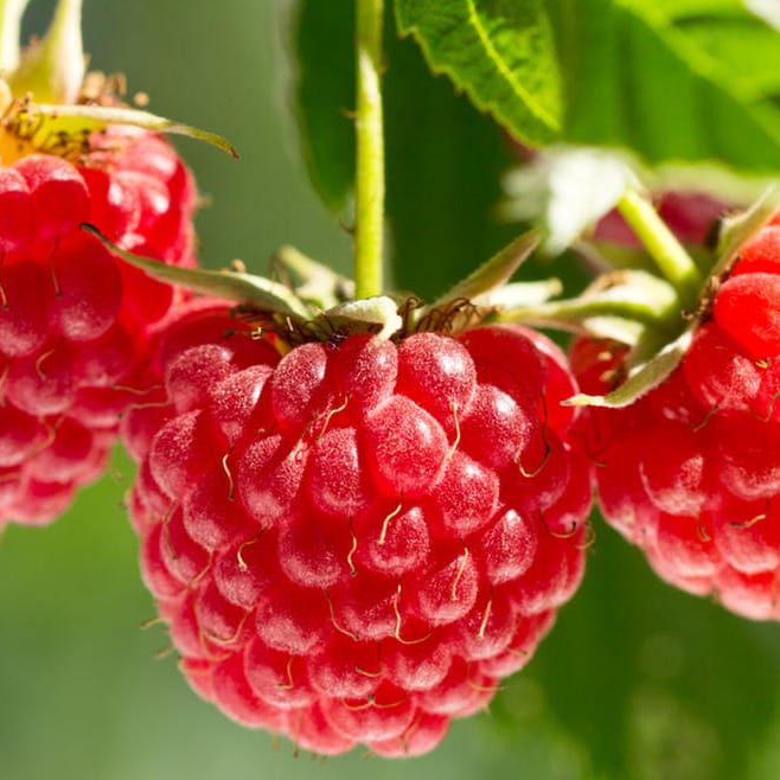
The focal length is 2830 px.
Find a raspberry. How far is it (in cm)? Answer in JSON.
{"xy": [360, 523], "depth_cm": 11.9}
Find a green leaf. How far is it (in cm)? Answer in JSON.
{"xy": [621, 5], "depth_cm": 10.6}
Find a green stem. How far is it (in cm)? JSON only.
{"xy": [372, 82], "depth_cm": 12.3}
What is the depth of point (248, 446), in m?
0.120
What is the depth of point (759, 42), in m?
0.101
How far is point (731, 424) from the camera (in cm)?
12.5
